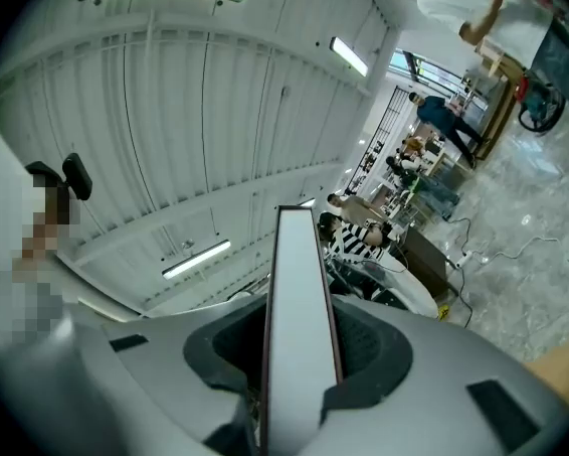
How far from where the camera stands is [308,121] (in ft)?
7.24

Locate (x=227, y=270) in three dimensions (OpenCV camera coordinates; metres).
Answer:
(-1.474, 1.098, 3.818)

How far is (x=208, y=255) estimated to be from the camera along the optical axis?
234.6 centimetres

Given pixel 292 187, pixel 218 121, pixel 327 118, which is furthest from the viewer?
pixel 292 187

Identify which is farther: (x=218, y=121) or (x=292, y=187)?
(x=292, y=187)

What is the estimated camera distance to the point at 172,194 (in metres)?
1.63

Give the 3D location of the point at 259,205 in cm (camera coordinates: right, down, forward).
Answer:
(-49.0, -43.4, 297.9)

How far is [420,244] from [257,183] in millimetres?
2316

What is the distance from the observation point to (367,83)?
224.0cm

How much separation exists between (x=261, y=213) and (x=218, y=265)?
151.4cm

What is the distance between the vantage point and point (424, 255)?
105.6 cm

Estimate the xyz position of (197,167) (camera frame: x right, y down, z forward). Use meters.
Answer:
(-1.056, -0.707, 1.635)

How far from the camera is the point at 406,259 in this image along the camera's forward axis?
1075 millimetres

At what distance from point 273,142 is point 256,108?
0.62 meters

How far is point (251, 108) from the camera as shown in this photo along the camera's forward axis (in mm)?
1511

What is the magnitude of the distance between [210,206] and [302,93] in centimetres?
207.8

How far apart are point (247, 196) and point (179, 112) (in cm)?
163.7

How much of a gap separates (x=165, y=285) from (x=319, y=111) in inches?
168.63

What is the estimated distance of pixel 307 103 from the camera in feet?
6.26

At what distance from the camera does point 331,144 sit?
10.201ft

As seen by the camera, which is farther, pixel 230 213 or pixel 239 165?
pixel 230 213

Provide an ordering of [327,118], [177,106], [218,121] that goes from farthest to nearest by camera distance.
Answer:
[327,118] → [218,121] → [177,106]

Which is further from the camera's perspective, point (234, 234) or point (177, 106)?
point (234, 234)
